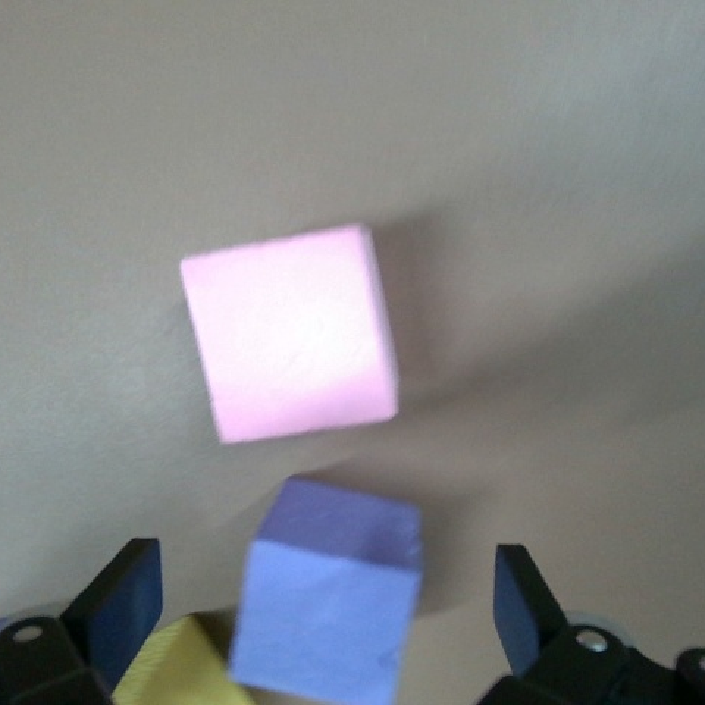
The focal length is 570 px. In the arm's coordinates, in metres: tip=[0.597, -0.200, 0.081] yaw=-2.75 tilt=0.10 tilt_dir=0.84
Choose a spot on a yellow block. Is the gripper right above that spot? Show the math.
Yellow block: pixel (178, 669)
Where the gripper would land: (359, 473)
Offset right in the picture ≈ -0.078 m
Offset up in the picture ≈ -0.081 m
Picture right, in the arm's axes = (cos(yaw), sin(yaw)) = (cos(-2.75), sin(-2.75)) = (-0.924, -0.382)
Picture up, in the arm's axes = (-sin(yaw), cos(yaw)) = (0.382, -0.924)
Move = offset right × picture right + offset up × picture up = -0.078 × (-0.924, -0.382) + (-0.081) × (0.382, -0.924) = (0.041, 0.105) m
Goal = tip + move = (0.597, -0.200) + (0.041, 0.105) = (0.638, -0.095) m
Length of the move = √(0.041² + 0.105²) = 0.113 m
Lined up (within 0.02 m)? 0.113 ≥ 0.02, so no
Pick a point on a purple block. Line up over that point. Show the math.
Purple block: pixel (335, 554)
Where the gripper would land: (359, 473)
Offset right in the picture ≈ -0.003 m
Offset up in the picture ≈ -0.010 m
Picture right, in the arm's axes = (cos(yaw), sin(yaw)) = (cos(-2.75), sin(-2.75)) = (-0.924, -0.382)
Picture up, in the arm's axes = (-sin(yaw), cos(yaw)) = (0.382, -0.924)
Move = offset right × picture right + offset up × picture up = -0.003 × (-0.924, -0.382) + (-0.010) × (0.382, -0.924) = (-0.001, 0.010) m
Goal = tip + move = (0.597, -0.200) + (-0.001, 0.010) = (0.596, -0.190) m
Length of the move = √((-0.001)² + 0.010²) = 0.010 m
Lined up already (within 0.02 m)? 0.010 < 0.02, so yes
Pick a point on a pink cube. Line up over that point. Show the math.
Pink cube: pixel (287, 312)
Where the gripper would land: (359, 473)
Offset right in the picture ≈ -0.016 m
Offset up in the picture ≈ 0.075 m
Picture right, in the arm's axes = (cos(yaw), sin(yaw)) = (cos(-2.75), sin(-2.75)) = (-0.924, -0.382)
Picture up, in the arm's axes = (-sin(yaw), cos(yaw)) = (0.382, -0.924)
Move = offset right × picture right + offset up × picture up = -0.016 × (-0.924, -0.382) + 0.075 × (0.382, -0.924) = (0.043, -0.063) m
Goal = tip + move = (0.597, -0.200) + (0.043, -0.063) = (0.640, -0.263) m
Length of the move = √(0.043² + (-0.063)²) = 0.076 m
Lined up already (within 0.02 m)? 0.076 ≥ 0.02, so no
